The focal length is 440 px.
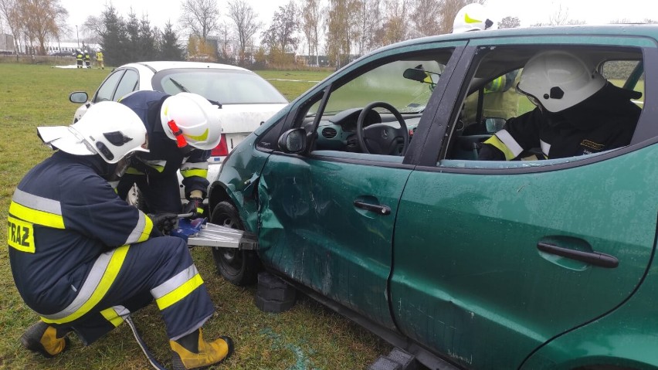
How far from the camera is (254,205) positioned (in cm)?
276

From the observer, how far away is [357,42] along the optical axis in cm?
4022

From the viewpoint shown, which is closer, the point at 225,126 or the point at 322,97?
the point at 322,97

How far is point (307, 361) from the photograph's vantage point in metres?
2.40

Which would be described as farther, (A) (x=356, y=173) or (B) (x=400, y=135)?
(B) (x=400, y=135)

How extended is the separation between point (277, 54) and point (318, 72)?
10.4m

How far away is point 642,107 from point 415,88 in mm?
1937

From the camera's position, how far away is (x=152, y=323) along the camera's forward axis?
2.77 metres

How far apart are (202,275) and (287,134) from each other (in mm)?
1669

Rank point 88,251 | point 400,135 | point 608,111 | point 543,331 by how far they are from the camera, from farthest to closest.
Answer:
point 400,135 → point 88,251 → point 608,111 → point 543,331

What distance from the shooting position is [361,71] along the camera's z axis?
7.42 ft

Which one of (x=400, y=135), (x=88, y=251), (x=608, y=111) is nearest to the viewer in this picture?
(x=608, y=111)

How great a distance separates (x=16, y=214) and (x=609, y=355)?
96.4 inches

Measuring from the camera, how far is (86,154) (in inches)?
83.2

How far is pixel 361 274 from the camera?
1.99 meters

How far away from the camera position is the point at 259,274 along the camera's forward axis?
2.89 meters

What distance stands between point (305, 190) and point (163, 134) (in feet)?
4.01

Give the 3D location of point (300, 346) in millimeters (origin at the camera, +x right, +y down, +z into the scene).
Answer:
(-169, 939, 2535)

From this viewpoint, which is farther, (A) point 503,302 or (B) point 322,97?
(B) point 322,97

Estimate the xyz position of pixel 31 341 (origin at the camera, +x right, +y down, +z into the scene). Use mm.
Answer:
(-1591, 834, 2328)

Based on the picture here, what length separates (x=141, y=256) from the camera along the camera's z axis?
2.22 meters

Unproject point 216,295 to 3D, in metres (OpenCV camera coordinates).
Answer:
(-0.80, 0.78, 3.10)

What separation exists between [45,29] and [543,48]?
68.0 meters
